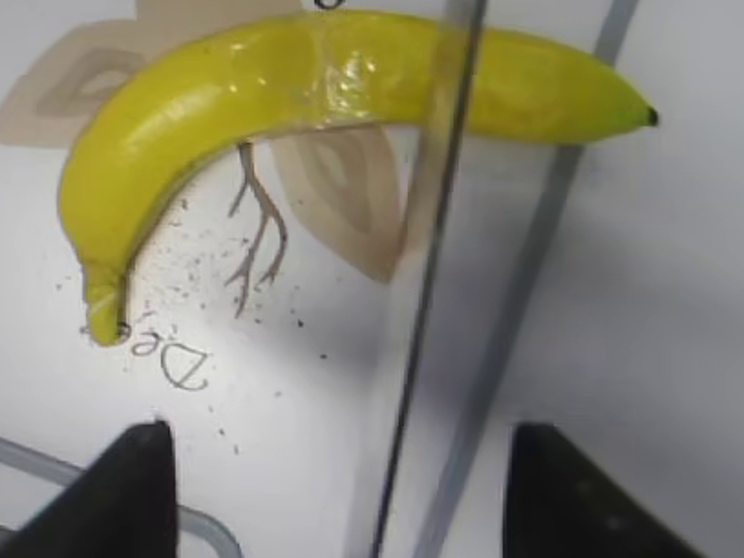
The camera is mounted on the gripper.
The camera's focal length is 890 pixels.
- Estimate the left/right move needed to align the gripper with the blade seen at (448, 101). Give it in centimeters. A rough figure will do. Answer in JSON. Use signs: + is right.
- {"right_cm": 3}
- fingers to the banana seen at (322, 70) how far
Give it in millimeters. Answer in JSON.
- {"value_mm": 170}
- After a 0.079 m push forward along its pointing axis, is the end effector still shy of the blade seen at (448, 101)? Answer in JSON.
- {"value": true}
